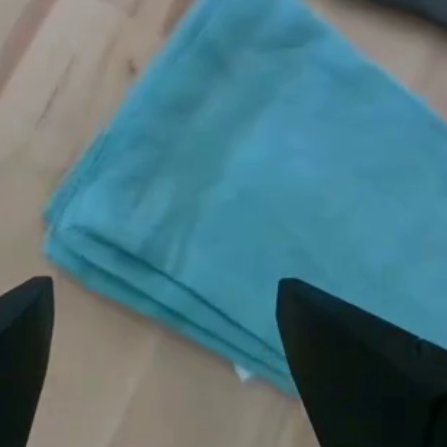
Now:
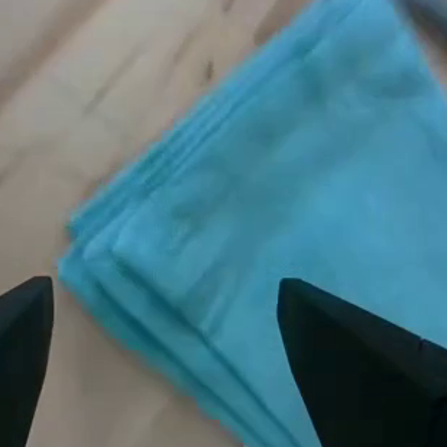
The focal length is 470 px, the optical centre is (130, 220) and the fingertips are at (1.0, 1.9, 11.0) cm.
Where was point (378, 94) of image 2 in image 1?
[277, 49]
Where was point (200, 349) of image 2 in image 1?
[168, 285]
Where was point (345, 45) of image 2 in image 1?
[233, 17]
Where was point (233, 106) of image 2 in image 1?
[151, 89]
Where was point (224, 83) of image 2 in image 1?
[144, 72]
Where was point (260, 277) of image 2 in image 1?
[208, 219]
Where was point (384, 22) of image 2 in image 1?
out of view
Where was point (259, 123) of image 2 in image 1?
[178, 97]
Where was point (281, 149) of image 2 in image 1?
[201, 114]
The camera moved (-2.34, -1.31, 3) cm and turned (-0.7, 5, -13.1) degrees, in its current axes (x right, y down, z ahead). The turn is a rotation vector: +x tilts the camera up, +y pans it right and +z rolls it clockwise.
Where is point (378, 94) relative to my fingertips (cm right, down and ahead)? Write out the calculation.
In image 1: (277, 49)
Lens distortion: small
Without the rotation = (277, 49) rotated by (0.7, -5, 13.1) degrees = (268, 80)
Parallax in x = 268 − 378 = -110 px
Pixels from centre = 268 − 130 = 138 px
Depth = (focal length × move right − pixels from centre × move ahead) / parallax = (470 × (-2.34) − 138 × 3) / (-110) = (-1099.8 − 414) / (-110) = -1513.8 / (-110) = 13.8 cm
Right of the camera = (x − centre x) × depth / focal length = (378 − 130) × 13.8 / 470 = 7.3 cm
Down from the camera = (y − centre y) × depth / focal length = (94 − 220) × 13.8 / 470 = -3.7 cm
Offset = (right, down, depth) − fingertips = (7.3, -3.7, 13.8) − (1.0, 1.9, 11.0) = (6.3, -5.6, 2.8) cm
Between the fingers? no
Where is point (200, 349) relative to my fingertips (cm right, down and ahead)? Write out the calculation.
In image 1: (168, 285)
Lens distortion: small
Without the rotation = (168, 285) rotated by (0.7, -5, 13.1) degrees = (112, 281)
Parallax in x = 112 − 200 = -88 px
Pixels from centre = 112 − 130 = -18 px
Depth = (focal length × move right − pixels from centre × move ahead) / parallax = (470 × (-2.34) − (-18) × 3) / (-88) = (-1099.8 − (-54)) / (-88) = -1045.8 / (-88) = 11.9 cm
Right of the camera = (x − centre x) × depth / focal length = (200 − 130) × 11.9 / 470 = 1.8 cm
Down from the camera = (y − centre y) × depth / focal length = (349 − 220) × 11.9 / 470 = 3.3 cm
Offset = (right, down, depth) − fingertips = (1.8, 3.3, 11.9) − (1.0, 1.9, 11.0) = (0.8, 1.4, 0.9) cm
Between the fingers? maybe
